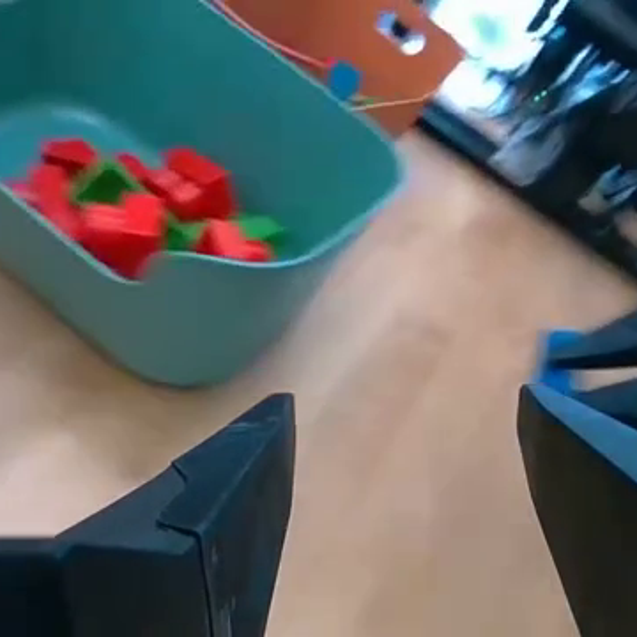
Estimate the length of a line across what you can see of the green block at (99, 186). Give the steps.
Real size ≈ 3.4 cm
Edges: (73, 200), (126, 173)
Size in pixels = √((126 − 73)² + (200 − 173)²) = 59 px
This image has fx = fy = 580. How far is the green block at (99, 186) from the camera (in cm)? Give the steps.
Depth = focal length × real size / size in pixels = 580 × 3.4 / 59 = 33.4 cm
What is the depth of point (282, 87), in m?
0.37
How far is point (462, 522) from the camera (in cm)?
33.8
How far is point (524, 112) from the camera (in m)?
0.74
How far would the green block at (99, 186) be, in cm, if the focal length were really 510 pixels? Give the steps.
Depth = focal length × real size / size in pixels = 510 × 3.4 / 59 = 29.4 cm
